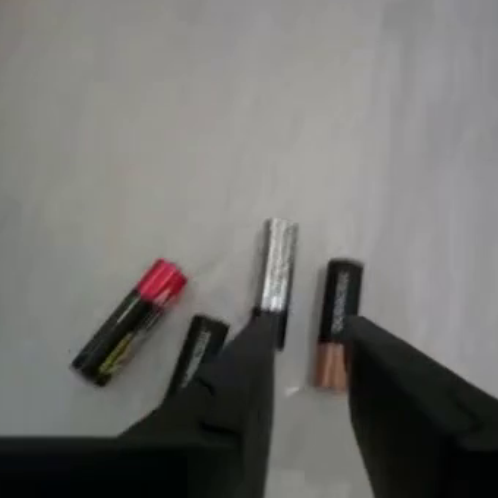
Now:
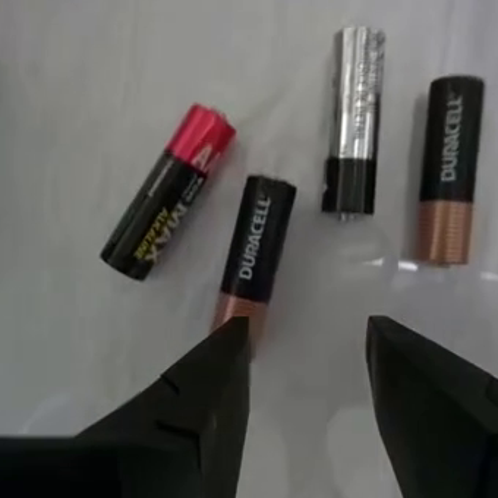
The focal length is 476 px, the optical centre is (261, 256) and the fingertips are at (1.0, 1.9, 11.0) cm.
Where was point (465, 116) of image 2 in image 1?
[349, 287]
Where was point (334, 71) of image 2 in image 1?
[263, 245]
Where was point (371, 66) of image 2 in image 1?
[287, 247]
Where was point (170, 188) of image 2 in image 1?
[135, 318]
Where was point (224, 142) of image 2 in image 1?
[179, 288]
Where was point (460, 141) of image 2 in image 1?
[346, 304]
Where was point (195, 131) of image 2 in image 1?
[158, 278]
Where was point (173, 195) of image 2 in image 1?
[137, 324]
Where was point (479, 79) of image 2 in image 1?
[360, 264]
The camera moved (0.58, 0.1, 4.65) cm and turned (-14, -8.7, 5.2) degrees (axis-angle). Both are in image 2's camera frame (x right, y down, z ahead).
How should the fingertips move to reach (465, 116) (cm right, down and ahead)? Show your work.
Match in image 1: (349, 287)
Lens distortion: small
Corrected for the turn = (349, 287) rotated by (14, 8.7, -5.2) degrees = (426, 156)
Shift in y = 156 - 116 = 40 px
Pixels from centre = 156 - 256 = -100 px
Depth = (focal length * move down - pixels from centre * move ahead) / shift = (476 * 0.1 - (-100) * 4.65) / 40 = (47.6 - (-465)) / 40 = 512.6 / 40 = 12.8 cm
Right of the camera = (x - centre x) * depth / focal length = (465 - 261) * 12.8 / 476 = 5.5 cm
Down from the camera = (y - centre y) * depth / focal length = (116 - 256) * 12.8 / 476 = -3.8 cm
Offset = (right, down, depth) - fingertips = (5.5, -3.8, 12.8) - (1.0, 1.9, 11.0) = (4.5, -5.7, 1.8) cm
If I closed now, would that point be between the fingertips? no
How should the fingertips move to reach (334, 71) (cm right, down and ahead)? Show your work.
Match in image 1: (263, 245)
Lens distortion: small
Corrected for the turn = (263, 245) rotated by (14, 8.7, -5.2) degrees = (331, 121)
Shift in y = 121 - 71 = 50 px
Pixels from centre = 121 - 256 = -135 px
Depth = (focal length * move down - pixels from centre * move ahead) / shift = (476 * 0.1 - (-135) * 4.65) / 50 = (47.6 - (-627.75)) / 50 = 675.35 / 50 = 13.5 cm
Right of the camera = (x - centre x) * depth / focal length = (334 - 261) * 13.5 / 476 = 2.1 cm
Down from the camera = (y - centre y) * depth / focal length = (71 - 256) * 13.5 / 476 = -5.2 cm
Offset = (right, down, depth) - fingertips = (2.1, -5.2, 13.5) - (1.0, 1.9, 11.0) = (1.1, -7.1, 2.5) cm
If I closed now, would that point be between the fingertips? no
